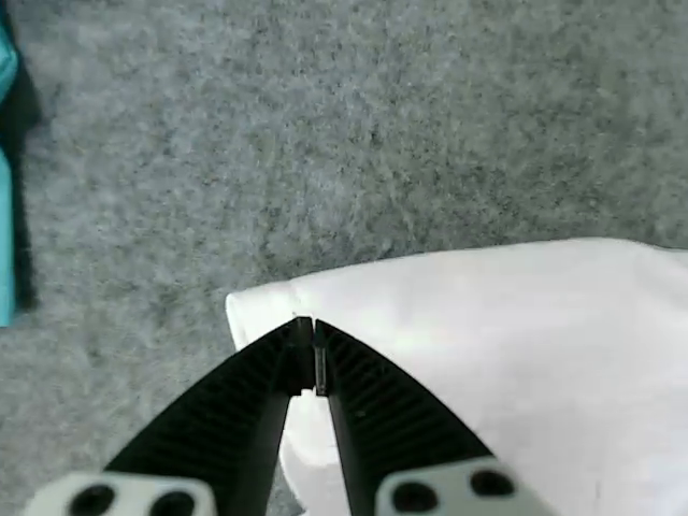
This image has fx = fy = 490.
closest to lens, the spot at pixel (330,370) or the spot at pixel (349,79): the spot at pixel (330,370)
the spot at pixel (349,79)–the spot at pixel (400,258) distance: 0.062 meters
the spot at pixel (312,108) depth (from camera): 0.164 meters
